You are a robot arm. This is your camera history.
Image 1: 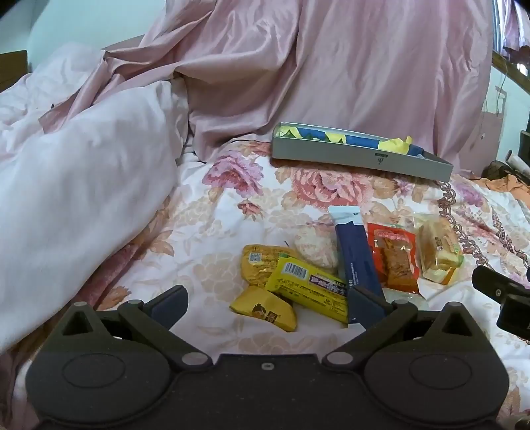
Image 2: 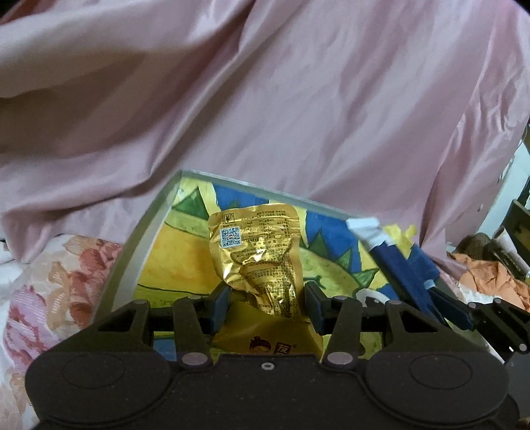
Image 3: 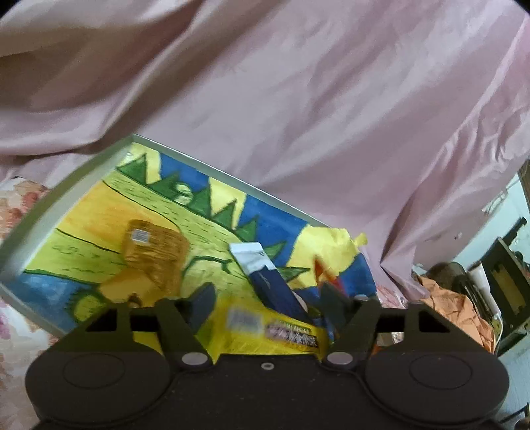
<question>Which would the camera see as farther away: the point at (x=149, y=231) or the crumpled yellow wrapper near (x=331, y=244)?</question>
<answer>The crumpled yellow wrapper near (x=331, y=244)</answer>
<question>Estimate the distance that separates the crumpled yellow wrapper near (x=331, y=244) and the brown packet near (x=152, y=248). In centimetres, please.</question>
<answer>24.6 centimeters</answer>
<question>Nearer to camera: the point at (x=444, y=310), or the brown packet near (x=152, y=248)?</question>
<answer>The brown packet near (x=152, y=248)</answer>
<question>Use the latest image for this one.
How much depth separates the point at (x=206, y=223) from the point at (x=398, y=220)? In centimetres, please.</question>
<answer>27.1 centimeters</answer>
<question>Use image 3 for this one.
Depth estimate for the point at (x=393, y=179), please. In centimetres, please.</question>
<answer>44.5 centimeters</answer>
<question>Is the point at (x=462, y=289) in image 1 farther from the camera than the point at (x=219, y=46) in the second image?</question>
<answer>Yes</answer>
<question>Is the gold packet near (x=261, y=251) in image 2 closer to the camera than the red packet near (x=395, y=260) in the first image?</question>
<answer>Yes</answer>
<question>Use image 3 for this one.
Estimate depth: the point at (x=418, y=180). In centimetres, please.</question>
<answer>49.1 centimeters</answer>
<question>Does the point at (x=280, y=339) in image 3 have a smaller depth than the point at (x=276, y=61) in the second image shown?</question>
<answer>Yes</answer>
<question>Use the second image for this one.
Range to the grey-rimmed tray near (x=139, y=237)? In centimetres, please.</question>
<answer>17.6 centimeters</answer>
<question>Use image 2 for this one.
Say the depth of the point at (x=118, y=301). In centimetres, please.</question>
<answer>13.3 centimeters</answer>
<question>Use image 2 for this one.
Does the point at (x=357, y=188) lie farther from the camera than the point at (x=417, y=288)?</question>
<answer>Yes</answer>
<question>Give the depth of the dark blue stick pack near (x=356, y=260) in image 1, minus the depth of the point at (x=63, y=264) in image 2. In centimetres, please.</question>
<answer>11.7 centimeters</answer>
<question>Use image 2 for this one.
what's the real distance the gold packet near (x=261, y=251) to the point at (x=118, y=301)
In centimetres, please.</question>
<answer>9.9 centimeters</answer>
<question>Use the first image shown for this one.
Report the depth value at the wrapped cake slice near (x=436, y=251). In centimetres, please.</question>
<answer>27.1 centimeters</answer>
